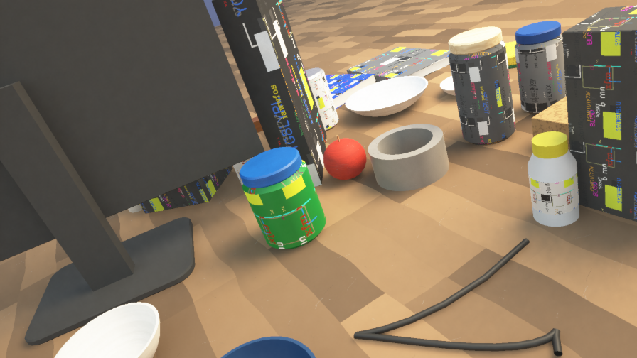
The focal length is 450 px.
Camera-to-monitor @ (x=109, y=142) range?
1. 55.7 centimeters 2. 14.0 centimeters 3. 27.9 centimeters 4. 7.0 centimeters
1
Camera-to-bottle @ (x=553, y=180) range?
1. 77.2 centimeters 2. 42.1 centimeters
2
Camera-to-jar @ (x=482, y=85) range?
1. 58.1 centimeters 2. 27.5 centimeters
1
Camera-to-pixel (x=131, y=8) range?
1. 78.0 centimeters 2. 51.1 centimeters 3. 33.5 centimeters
2
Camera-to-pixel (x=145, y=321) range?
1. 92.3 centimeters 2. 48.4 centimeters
2
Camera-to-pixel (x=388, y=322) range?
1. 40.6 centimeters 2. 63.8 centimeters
1
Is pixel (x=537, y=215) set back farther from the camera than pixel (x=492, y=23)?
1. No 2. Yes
1
